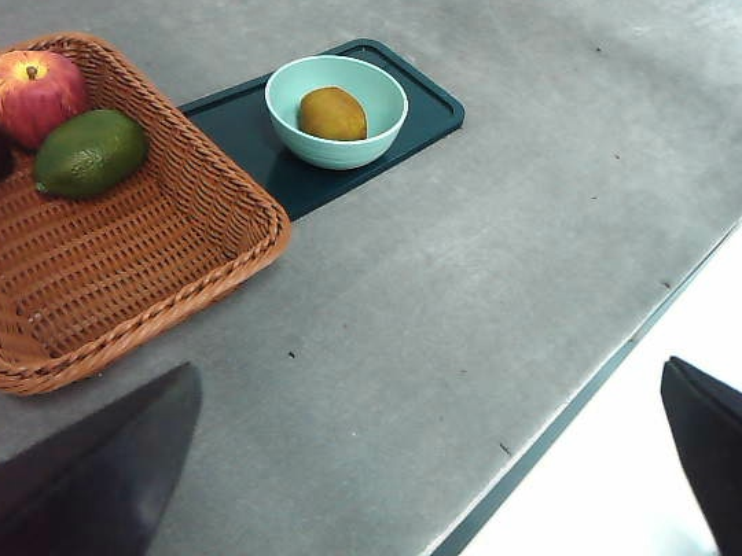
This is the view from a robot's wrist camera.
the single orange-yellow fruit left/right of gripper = left
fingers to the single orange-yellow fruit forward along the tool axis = 43.1 cm
